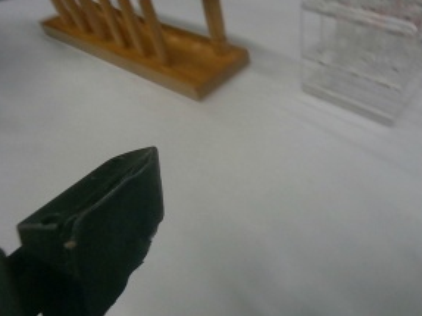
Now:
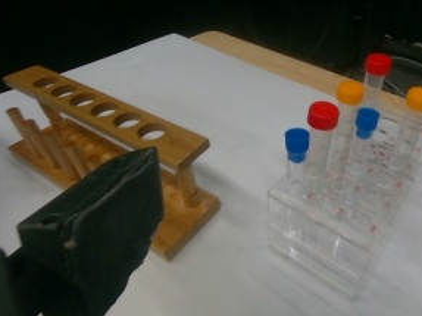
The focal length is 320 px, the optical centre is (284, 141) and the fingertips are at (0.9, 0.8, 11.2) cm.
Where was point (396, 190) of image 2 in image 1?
out of view
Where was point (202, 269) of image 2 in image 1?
[233, 106]
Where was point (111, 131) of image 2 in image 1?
out of view
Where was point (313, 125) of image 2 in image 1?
out of view
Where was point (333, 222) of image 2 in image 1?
[378, 16]
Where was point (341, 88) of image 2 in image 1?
out of view
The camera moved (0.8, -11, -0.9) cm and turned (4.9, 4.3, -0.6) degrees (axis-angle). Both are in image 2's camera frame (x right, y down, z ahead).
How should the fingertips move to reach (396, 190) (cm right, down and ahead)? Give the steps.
In image 1: out of view, so can't triangulate
Estimated depth ~ 23.4 cm
Right of the camera = (x - centre x) * depth / focal length = (396 - 284) * 23.4 / 320 = 8.2 cm
Down from the camera = (y - centre y) * depth / focal length = (190 - 141) * 23.4 / 320 = 3.6 cm
Offset = (right, down, depth) - fingertips = (8.2, 3.6, 23.4) - (0.9, 0.8, 11.2) = (7.3, 2.8, 12.2) cm
Between the fingers? no
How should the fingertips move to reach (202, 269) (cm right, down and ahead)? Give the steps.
In image 1: (233, 106)
Lens distortion: small
With the camera's turn undone = (233, 106) rotated by (-4.9, -4.3, 0.6) degrees = (209, 133)
Shift in y = 133 - 269 = -136 px
Pixels from centre = 133 - 141 = -8 px
Depth = (focal length * move down - pixels from centre * move ahead) / shift = (320 * (-11) - (-8) * (-0.9)) / (-136) = (-3520 - 7.2) / (-136) = -3527.2 / (-136) = 25.9 cm
Right of the camera = (x - centre x) * depth / focal length = (202 - 284) * 25.9 / 320 = -6.6 cm
Down from the camera = (y - centre y) * depth / focal length = (269 - 141) * 25.9 / 320 = 10.4 cm
Offset = (right, down, depth) - fingertips = (-6.6, 10.4, 25.9) - (0.9, 0.8, 11.2) = (-7.5, 9.6, 14.7) cm
Between the fingers? no
